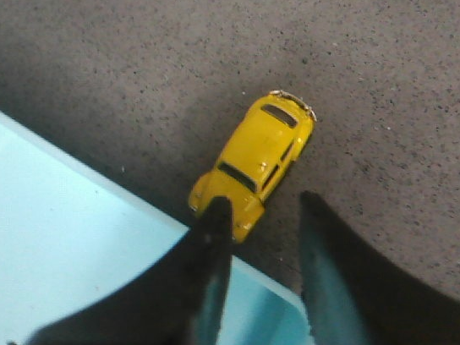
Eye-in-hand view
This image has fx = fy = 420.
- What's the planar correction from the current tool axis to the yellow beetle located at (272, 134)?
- right: 9 millimetres; down: 25 millimetres
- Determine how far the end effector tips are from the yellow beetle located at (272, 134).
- about 149 millimetres
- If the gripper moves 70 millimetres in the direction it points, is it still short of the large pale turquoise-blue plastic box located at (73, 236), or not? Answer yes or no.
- yes
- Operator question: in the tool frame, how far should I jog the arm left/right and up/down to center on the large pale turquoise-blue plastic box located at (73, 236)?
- left: 123 millimetres; down: 94 millimetres
